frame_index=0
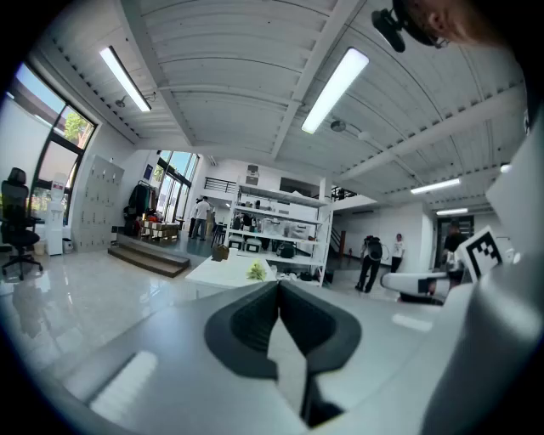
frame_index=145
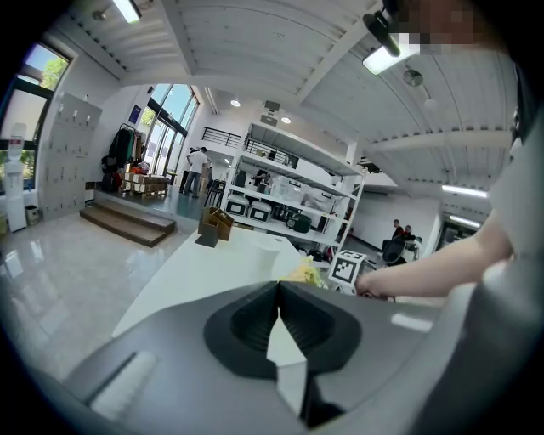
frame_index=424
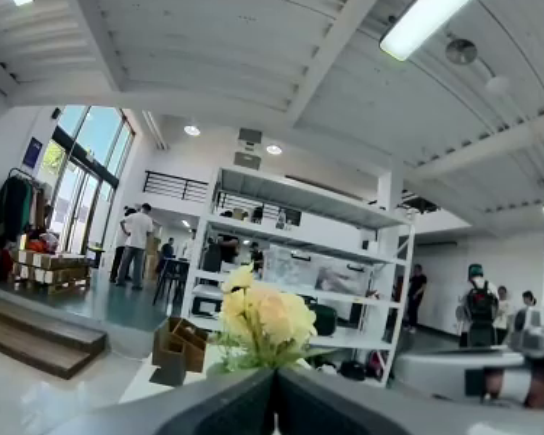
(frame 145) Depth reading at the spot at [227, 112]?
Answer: 4.76 m.
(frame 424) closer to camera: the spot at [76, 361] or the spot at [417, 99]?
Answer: The spot at [76, 361].
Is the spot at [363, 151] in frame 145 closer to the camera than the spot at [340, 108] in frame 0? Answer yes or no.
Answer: No.
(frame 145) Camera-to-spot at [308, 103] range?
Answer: 1.73 m.
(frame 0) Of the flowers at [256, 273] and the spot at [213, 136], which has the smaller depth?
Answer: The flowers at [256, 273].
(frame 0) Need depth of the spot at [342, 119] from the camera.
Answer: 1.47 m.
